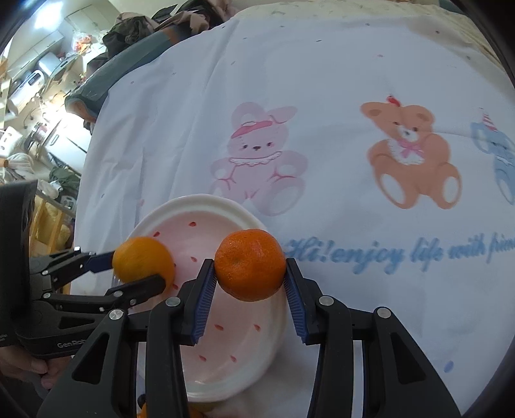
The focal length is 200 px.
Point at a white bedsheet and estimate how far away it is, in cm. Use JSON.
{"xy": [304, 79], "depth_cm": 22.2}
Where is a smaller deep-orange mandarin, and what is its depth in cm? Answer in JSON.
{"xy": [249, 258], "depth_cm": 10.2}
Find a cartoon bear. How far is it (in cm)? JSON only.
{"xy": [410, 163], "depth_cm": 13.0}
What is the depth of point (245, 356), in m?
0.12
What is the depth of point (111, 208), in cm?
26.0
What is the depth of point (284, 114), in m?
0.21
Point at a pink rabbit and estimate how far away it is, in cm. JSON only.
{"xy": [261, 173], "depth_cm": 19.6}
